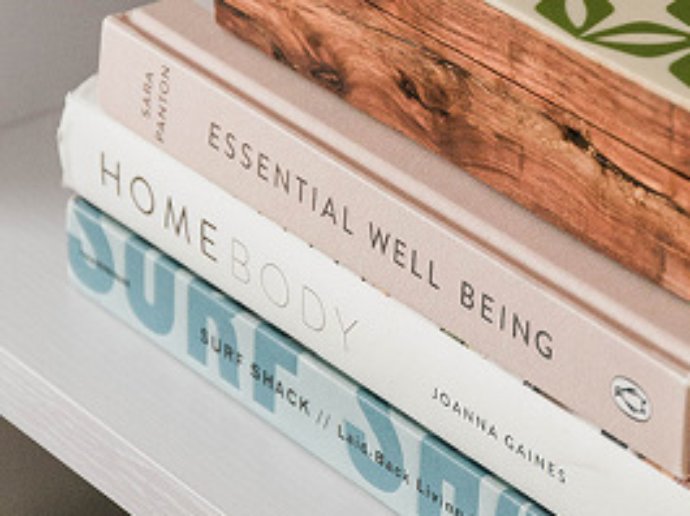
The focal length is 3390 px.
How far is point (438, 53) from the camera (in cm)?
104.3
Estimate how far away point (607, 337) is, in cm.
97.5
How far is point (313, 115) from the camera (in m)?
1.074
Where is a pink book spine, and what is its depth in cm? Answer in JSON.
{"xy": [391, 238], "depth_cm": 104.0}
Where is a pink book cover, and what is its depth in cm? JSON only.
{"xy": [490, 238], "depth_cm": 101.5}
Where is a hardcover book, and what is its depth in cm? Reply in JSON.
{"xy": [522, 423], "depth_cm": 100.9}
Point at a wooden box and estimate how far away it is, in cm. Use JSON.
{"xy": [628, 6], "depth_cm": 102.1}
